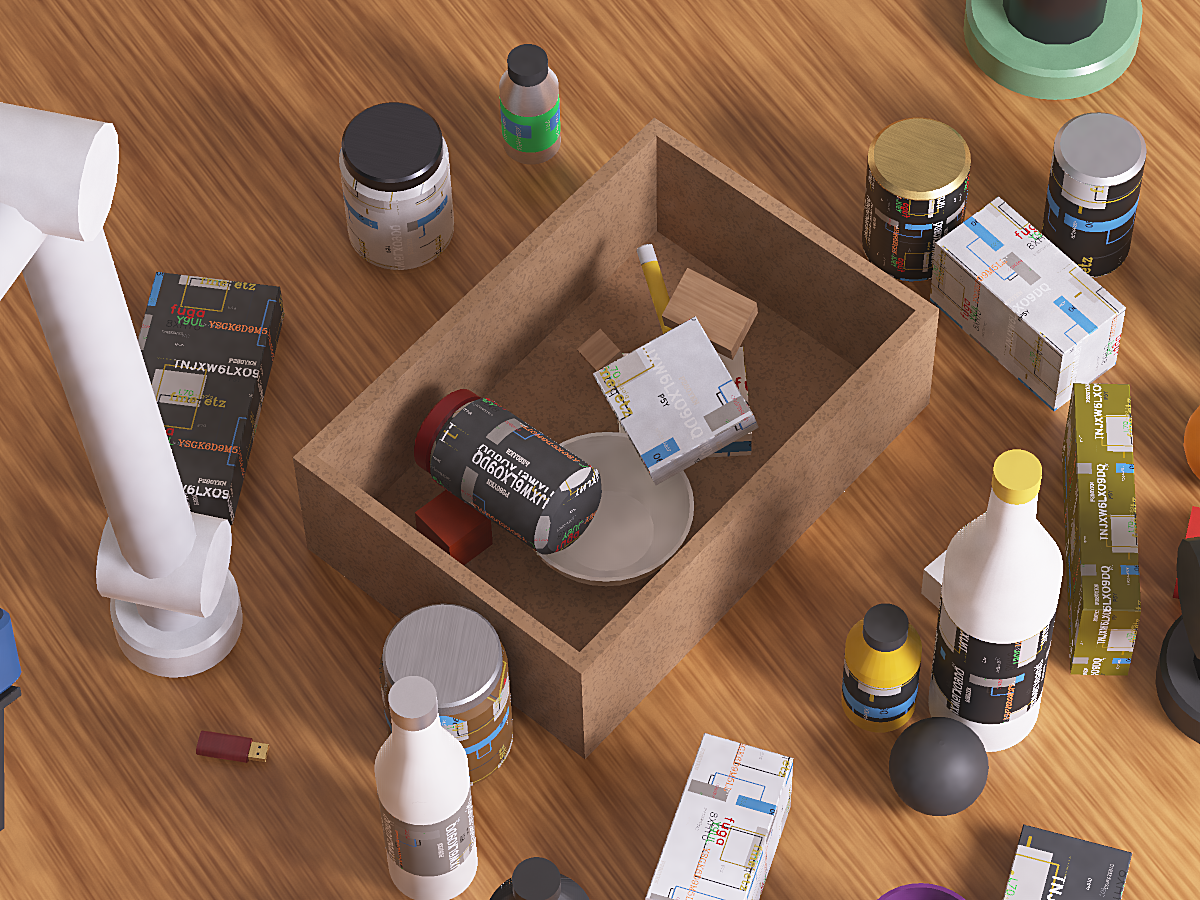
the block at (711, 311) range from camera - 261 centimeters
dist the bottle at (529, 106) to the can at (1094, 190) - 42 centimeters
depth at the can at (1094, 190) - 264 centimeters
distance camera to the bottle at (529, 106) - 274 centimeters
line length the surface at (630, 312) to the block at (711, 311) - 12 centimeters
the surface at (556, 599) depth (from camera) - 260 centimeters
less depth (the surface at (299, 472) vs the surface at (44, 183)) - the surface at (44, 183)
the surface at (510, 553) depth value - 262 centimeters
